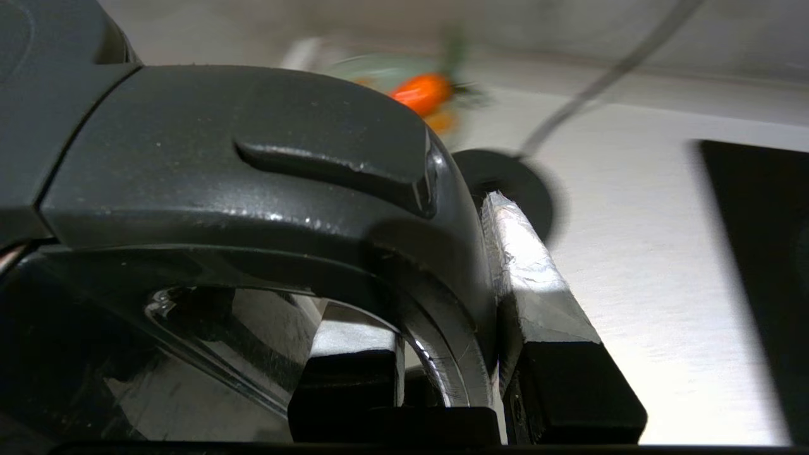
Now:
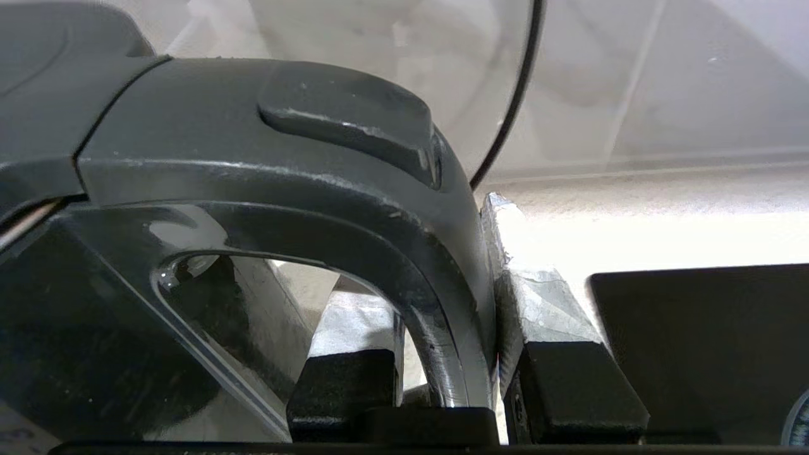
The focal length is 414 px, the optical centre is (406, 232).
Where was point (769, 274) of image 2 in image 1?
out of view
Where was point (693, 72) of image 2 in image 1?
out of view
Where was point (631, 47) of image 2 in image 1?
out of view
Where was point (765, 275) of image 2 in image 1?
out of view
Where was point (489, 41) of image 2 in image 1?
out of view
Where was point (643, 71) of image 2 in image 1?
out of view
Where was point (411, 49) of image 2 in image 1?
out of view
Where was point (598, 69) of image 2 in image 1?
out of view
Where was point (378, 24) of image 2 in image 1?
out of view
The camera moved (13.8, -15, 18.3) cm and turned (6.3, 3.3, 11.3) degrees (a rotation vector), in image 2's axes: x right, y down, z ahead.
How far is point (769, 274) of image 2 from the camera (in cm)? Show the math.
In image 1: out of view, so can't triangulate
Depth ~ 30.9 cm
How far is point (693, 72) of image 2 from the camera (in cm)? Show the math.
In image 1: out of view, so can't triangulate
Depth ~ 26.8 cm
